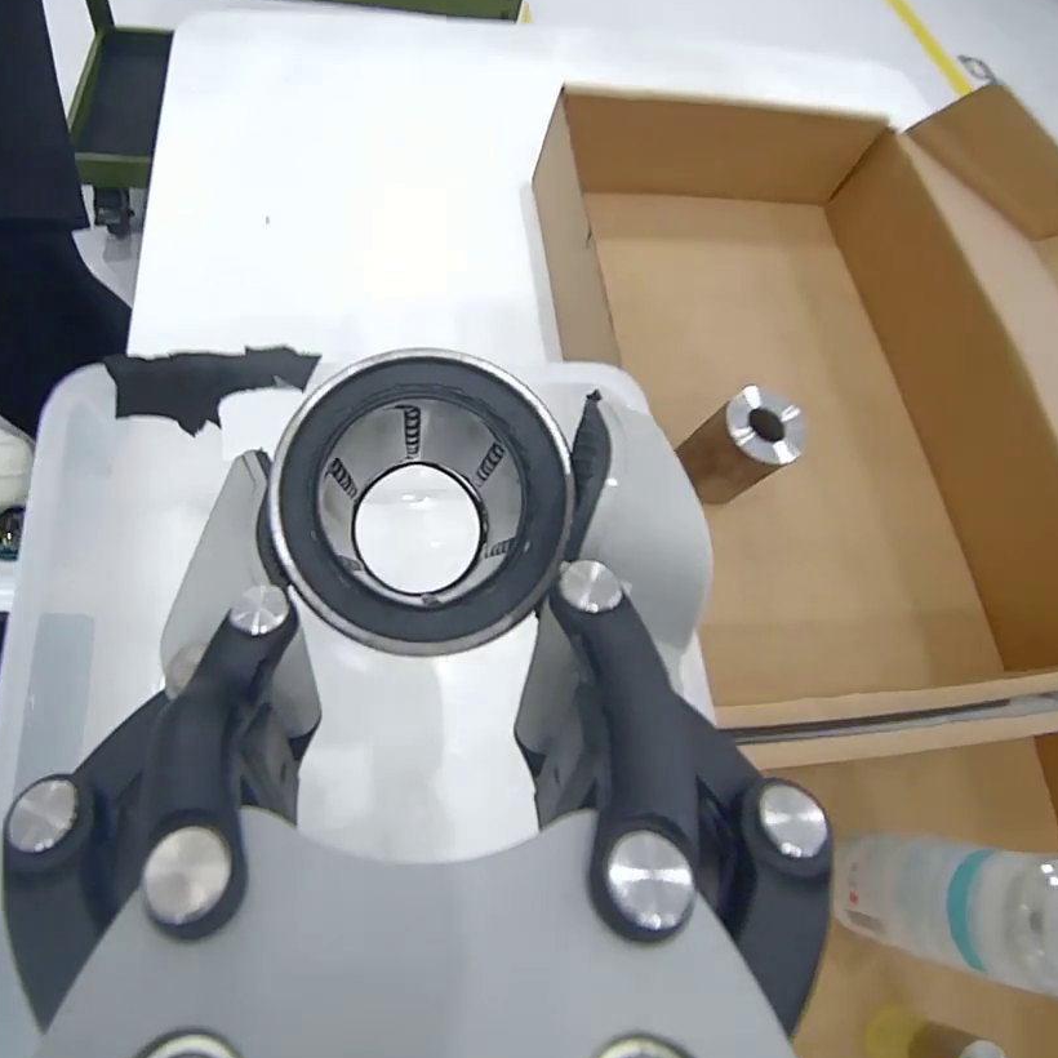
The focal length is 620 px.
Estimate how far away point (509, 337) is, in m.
0.339
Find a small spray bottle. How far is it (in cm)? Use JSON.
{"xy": [1026, 920], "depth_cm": 15.5}
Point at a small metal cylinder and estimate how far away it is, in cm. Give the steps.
Position in the image: (741, 443)
Opposite edges: (723, 409), (764, 477)
Apparent size = sqrt((764 - 723)**2 + (477 - 409)**2) = 79 px
Real size ~ 3.5 cm
Depth = focal length * real size / apparent size = 620 * 3.5 / 79 = 27.5 cm
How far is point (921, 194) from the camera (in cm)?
33.6
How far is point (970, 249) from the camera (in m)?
0.314
